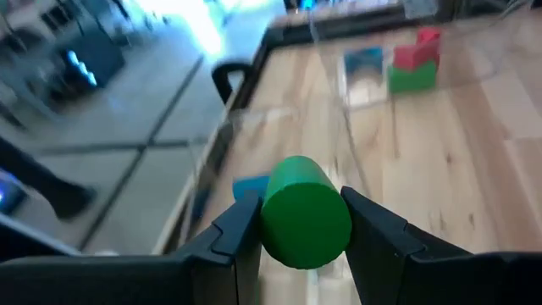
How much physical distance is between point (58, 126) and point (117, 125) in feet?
2.842

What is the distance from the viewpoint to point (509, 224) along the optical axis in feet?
0.833

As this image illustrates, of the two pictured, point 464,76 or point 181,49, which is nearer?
point 464,76

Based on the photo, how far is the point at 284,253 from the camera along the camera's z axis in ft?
0.291

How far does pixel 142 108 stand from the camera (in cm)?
251.2

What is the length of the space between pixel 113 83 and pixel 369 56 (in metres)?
3.379

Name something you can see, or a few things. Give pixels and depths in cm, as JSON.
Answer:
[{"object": "green cylinder block", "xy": [306, 211], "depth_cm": 8.7}]

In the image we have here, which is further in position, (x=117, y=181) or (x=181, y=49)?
(x=181, y=49)

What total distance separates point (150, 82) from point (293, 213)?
124.04 inches

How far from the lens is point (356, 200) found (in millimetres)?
92

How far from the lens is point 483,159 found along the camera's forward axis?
302 mm

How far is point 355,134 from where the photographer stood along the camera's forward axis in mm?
384

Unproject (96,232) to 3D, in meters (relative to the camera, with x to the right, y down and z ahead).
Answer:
(-1.065, 0.463, 1.629)

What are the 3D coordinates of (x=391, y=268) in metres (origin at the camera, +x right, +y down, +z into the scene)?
(0.028, 0.027, 0.065)

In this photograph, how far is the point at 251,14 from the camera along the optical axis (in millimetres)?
3295

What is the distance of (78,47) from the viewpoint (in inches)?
111.41

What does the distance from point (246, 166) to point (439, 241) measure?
1.151 feet

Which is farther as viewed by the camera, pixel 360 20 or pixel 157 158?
pixel 157 158
